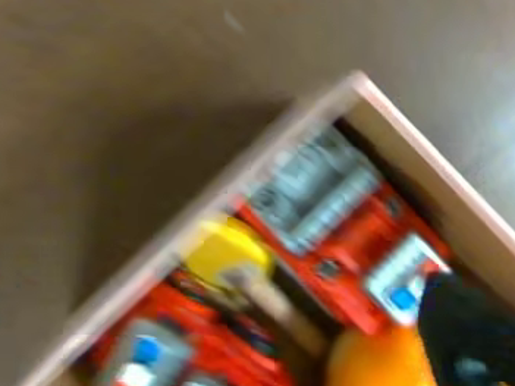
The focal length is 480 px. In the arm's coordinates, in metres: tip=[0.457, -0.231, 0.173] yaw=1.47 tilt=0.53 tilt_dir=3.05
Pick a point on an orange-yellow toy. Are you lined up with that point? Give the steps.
Orange-yellow toy: at (377, 363)
Where the gripper would land: (203, 238)
Error right in the picture ≈ 0.081 m
Error up in the picture ≈ -0.061 m
Picture right, in the arm's axes = (cos(yaw), sin(yaw)) = (cos(1.47), sin(1.47)) = (0.101, 0.995)
Picture up, in the arm's axes = (-sin(yaw), cos(yaw)) = (-0.995, 0.101)
Move = error right · picture right + error up · picture up = 0.081 · (0.101, 0.995) + (-0.061) · (-0.995, 0.101) = (0.069, 0.074) m
Target = tip + move = (0.457, -0.231) + (0.069, 0.074) = (0.526, -0.157) m
Distance to move = √(0.069² + 0.074²) = 0.101 m
Lined up (within 0.02 m)? 0.101 ≥ 0.02, so no
